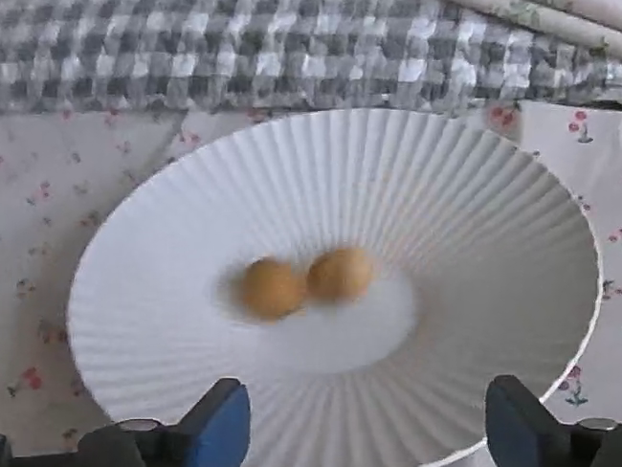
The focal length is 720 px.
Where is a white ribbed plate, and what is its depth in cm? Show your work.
Pixel: (369, 390)
Endpoints: (68, 333), (600, 265)
Size in pixels = sqrt((600 - 68)^2 + (333 - 265)^2) = 536 px
Real size ≈ 20.9 cm
Distance = focal length * real size / size in pixels = 720 * 20.9 / 536 = 28.1 cm
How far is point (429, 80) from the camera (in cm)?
41.3
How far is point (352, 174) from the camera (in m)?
0.35
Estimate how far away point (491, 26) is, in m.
0.43
